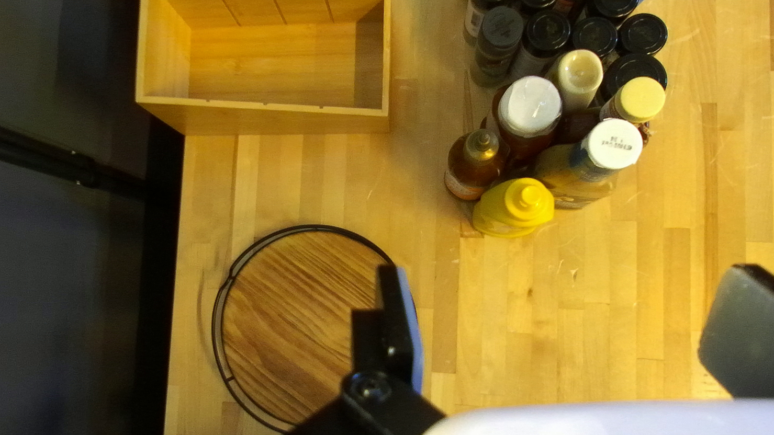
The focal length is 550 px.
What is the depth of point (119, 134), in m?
0.859
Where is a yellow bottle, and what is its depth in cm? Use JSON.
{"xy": [514, 206], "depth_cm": 51.7}
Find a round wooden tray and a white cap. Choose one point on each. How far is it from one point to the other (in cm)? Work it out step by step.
Round wooden tray: pixel (301, 279), depth ≈ 65.4 cm
White cap: pixel (528, 110), depth ≈ 51.1 cm
Difference in the image plane ≈ 27.5 cm
Depth difference = 65.4 − 51.1 = 14.3 cm
Total distance = √(difference in the image plane² + depth difference²) = √(27.5² + 14.3²) = 31.0 cm
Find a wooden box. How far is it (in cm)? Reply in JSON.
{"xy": [263, 57], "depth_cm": 70.1}
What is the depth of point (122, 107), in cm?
86.3
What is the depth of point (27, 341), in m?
0.664
